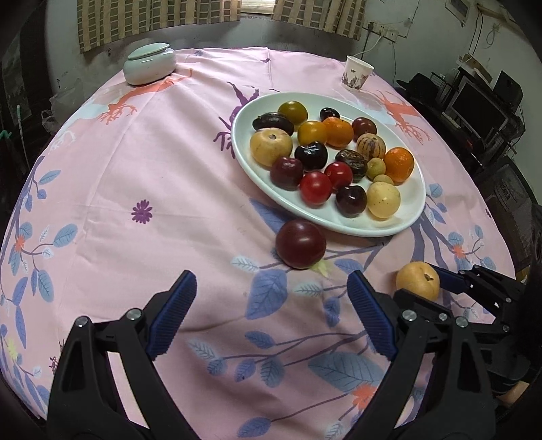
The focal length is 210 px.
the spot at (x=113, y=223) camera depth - 6.6 in
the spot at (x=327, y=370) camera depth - 4.9 in
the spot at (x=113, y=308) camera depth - 5.0 in
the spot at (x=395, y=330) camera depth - 2.5 in
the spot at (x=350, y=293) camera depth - 4.3 in
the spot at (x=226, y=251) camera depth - 6.8 in
